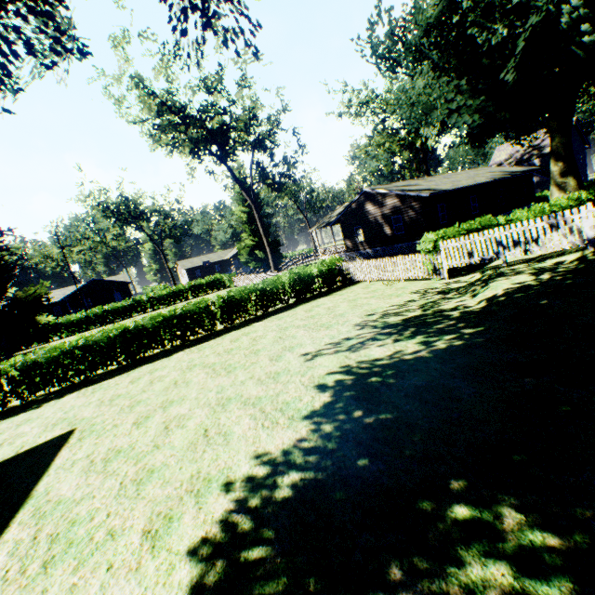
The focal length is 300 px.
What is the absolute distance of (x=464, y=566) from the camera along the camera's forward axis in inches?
111

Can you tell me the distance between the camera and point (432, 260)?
1398 centimetres

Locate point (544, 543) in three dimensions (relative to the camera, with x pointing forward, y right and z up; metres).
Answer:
(2.83, 2.35, -2.34)

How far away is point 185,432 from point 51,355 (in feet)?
30.6

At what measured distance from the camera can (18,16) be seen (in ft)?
18.5

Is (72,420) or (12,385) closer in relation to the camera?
(72,420)

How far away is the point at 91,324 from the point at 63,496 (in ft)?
114

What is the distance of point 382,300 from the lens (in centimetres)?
1316

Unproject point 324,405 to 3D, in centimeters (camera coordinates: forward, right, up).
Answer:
(612, 56, -223)

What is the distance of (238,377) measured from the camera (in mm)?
8750

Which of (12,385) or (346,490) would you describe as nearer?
(346,490)

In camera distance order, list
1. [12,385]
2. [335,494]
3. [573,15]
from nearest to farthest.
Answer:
[335,494], [12,385], [573,15]

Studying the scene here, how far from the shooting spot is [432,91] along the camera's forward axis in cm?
2405

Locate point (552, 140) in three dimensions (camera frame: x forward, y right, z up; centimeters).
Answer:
(2288, 1962, 1205)

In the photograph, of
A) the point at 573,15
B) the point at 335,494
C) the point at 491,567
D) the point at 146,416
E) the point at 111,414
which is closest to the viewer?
the point at 491,567

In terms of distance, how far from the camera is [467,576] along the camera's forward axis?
2734 millimetres

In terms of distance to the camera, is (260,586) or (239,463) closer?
(260,586)

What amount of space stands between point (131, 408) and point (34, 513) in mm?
3457

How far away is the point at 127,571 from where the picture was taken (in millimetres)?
3652

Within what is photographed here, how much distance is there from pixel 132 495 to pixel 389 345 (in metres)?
6.55

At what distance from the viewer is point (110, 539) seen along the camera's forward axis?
4.19m

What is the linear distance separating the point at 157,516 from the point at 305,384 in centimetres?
382

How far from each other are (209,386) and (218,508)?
4684 mm
